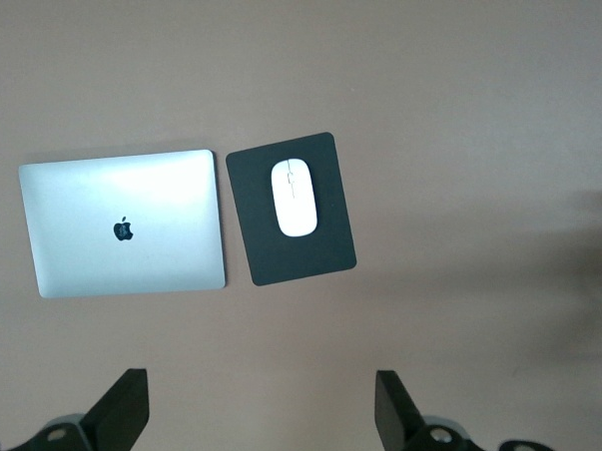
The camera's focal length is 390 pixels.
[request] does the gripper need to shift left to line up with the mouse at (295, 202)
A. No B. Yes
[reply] A. No
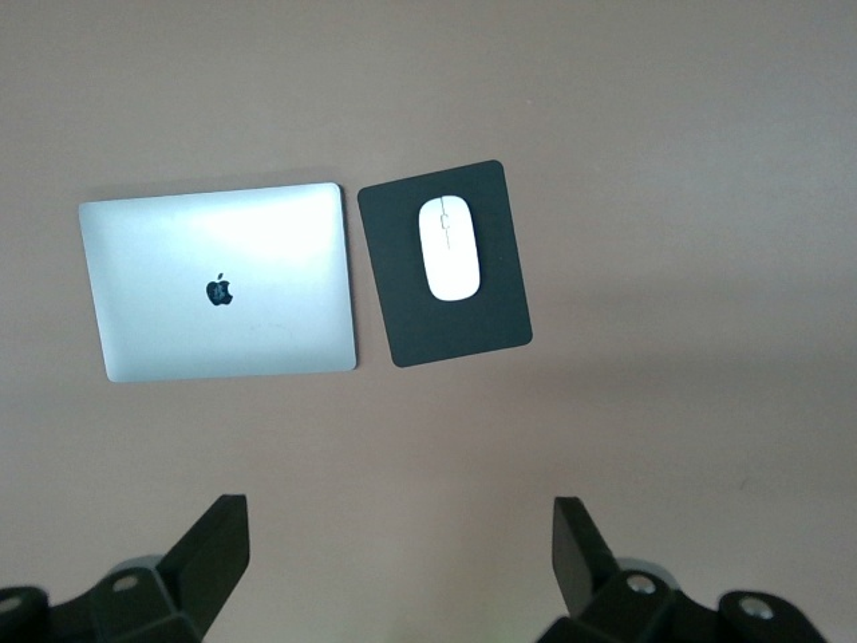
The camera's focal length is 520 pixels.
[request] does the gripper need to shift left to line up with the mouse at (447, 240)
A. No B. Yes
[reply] A. No
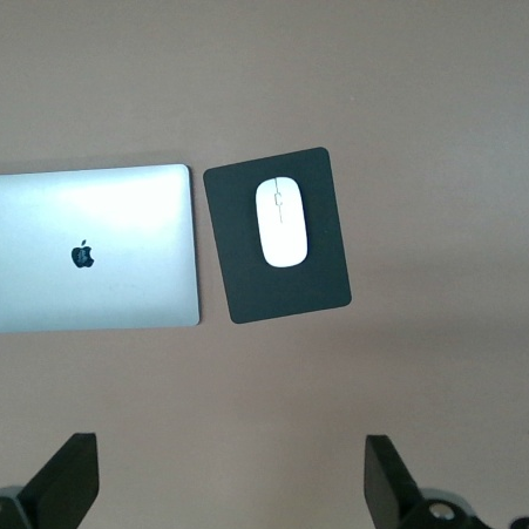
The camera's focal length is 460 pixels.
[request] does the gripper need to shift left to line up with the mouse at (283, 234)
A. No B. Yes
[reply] A. No
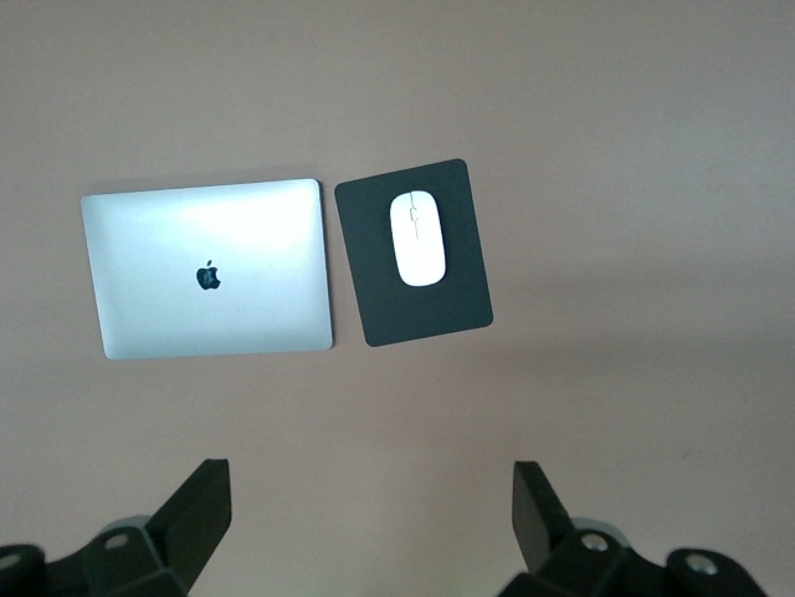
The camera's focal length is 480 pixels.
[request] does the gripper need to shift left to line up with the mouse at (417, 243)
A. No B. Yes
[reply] A. No
